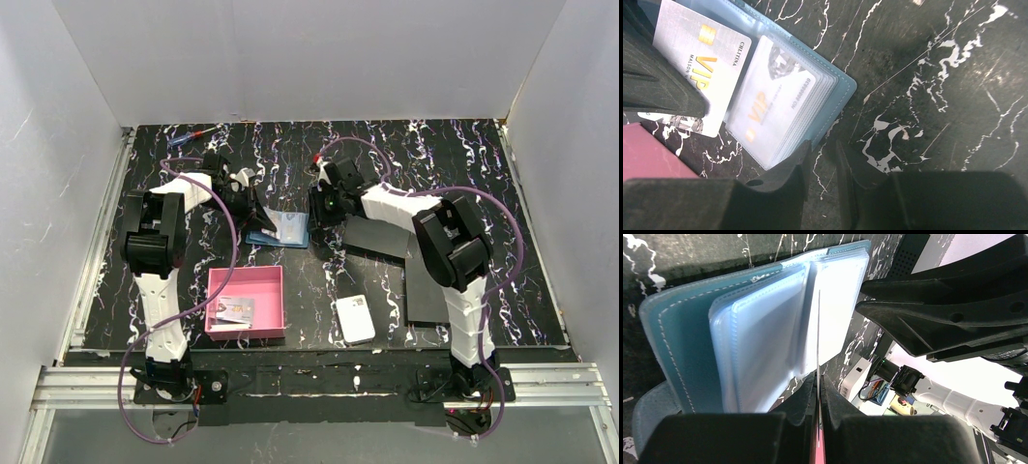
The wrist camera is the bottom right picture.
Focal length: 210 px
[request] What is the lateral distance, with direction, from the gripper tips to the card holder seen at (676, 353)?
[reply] In the left-right direction, the card holder seen at (676, 353) is displaced from the claw by 4.8 centimetres to the left.
